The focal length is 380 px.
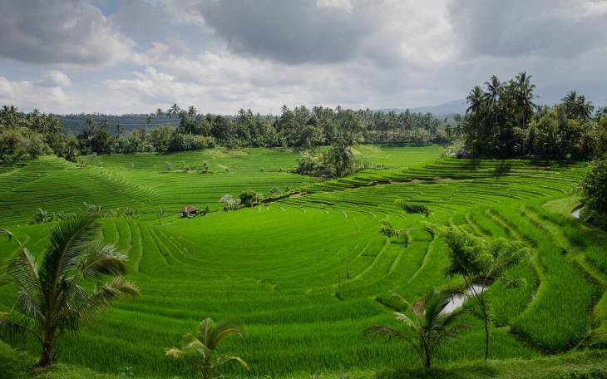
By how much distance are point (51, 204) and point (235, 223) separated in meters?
40.6

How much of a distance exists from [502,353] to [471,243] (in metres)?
3.79

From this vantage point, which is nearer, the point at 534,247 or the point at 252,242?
the point at 534,247

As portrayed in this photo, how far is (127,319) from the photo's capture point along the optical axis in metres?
14.9

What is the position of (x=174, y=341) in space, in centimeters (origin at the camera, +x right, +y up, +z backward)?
(-445, -523, -1302)

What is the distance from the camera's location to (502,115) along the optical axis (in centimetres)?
7138

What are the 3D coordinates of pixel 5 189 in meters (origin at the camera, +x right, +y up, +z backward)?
(-56.89, 0.08, -72.12)

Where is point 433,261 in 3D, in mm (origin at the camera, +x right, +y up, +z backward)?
(7468, -4128, -21688)

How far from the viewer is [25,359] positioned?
10.3 metres

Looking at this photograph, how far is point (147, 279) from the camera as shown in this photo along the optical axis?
21.7 meters

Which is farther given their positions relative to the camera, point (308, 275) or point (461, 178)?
point (461, 178)

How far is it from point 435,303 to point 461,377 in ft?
6.12

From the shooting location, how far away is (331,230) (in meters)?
36.9

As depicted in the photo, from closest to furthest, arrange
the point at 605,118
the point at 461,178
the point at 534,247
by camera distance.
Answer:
the point at 534,247, the point at 605,118, the point at 461,178

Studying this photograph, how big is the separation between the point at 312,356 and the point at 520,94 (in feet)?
240

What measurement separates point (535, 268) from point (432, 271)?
4702mm

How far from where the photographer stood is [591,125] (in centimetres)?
5791

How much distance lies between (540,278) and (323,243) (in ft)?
56.5

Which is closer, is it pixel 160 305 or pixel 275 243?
pixel 160 305

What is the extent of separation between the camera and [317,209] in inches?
2178

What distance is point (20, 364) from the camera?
977cm

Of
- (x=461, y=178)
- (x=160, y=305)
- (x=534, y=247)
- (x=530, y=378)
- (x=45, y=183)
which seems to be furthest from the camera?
(x=45, y=183)

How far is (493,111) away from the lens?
235ft
